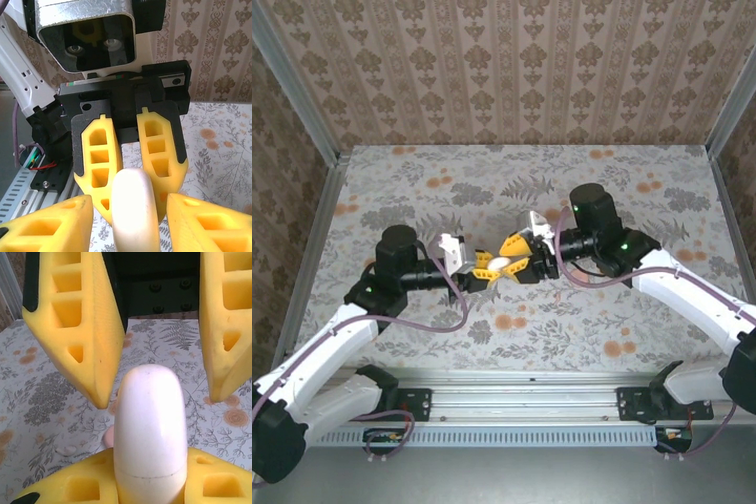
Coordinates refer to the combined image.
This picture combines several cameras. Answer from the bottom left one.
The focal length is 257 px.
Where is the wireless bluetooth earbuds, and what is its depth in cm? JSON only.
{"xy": [66, 451], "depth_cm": 40.2}
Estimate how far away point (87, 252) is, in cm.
8.9
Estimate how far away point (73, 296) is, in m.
0.085
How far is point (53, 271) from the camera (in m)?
0.088
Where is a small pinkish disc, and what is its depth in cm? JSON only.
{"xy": [108, 438], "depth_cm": 39.2}
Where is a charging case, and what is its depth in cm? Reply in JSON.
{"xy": [149, 441], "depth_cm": 6.2}
